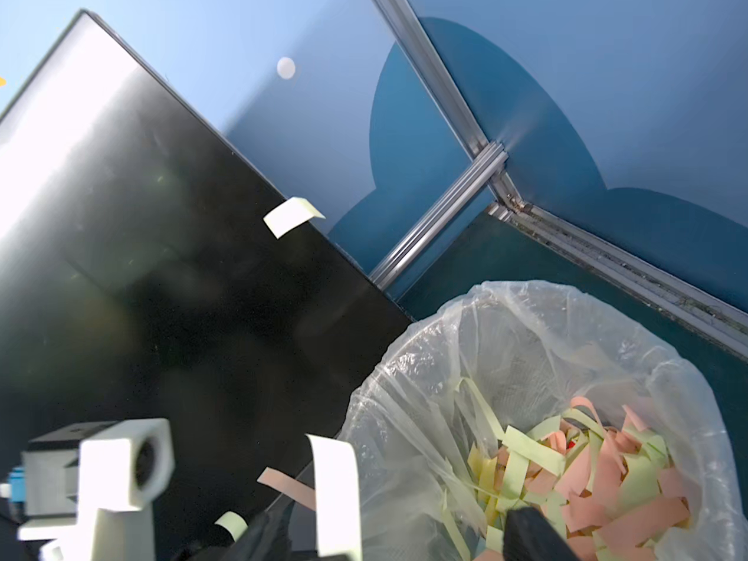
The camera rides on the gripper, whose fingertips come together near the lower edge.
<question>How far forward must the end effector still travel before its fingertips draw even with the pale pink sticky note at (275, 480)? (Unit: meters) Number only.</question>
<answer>0.240</answer>
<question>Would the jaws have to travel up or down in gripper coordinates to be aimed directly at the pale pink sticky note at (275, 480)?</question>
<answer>down</answer>
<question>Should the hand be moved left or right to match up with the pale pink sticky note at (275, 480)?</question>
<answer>left</answer>
